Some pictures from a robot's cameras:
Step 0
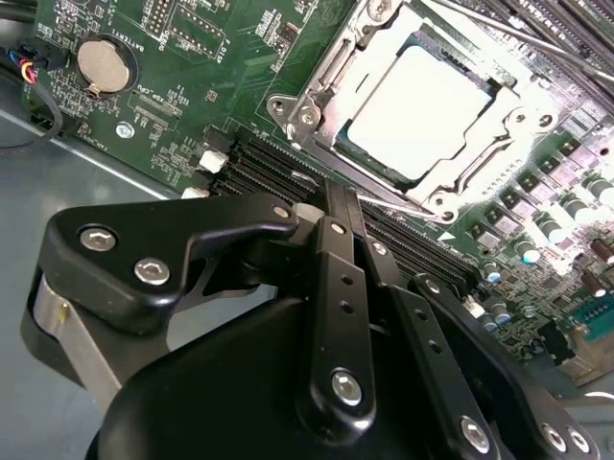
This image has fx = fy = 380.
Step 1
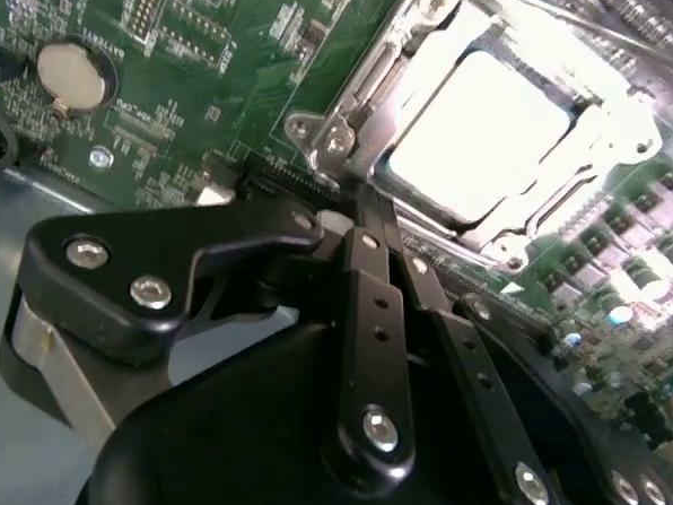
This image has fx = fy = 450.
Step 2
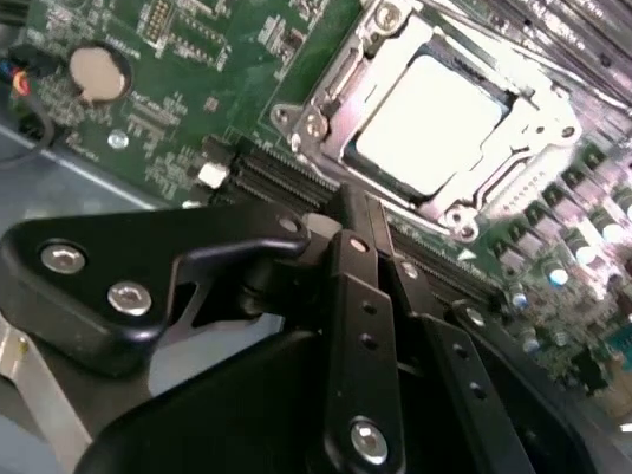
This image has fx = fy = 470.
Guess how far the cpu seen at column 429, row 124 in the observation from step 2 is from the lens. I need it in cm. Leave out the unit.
17.2

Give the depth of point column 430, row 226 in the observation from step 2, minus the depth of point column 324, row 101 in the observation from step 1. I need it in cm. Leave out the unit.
6.4

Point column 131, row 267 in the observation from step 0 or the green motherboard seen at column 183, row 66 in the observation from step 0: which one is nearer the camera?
point column 131, row 267 in the observation from step 0

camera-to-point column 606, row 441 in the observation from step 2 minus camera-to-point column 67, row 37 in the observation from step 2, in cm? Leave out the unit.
-8.4

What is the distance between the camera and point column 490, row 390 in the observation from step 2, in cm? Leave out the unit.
8.4

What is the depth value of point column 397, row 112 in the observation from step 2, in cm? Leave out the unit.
17.1

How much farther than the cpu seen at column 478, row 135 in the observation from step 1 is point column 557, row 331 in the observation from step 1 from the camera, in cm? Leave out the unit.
5.1

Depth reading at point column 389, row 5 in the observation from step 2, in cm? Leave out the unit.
15.3

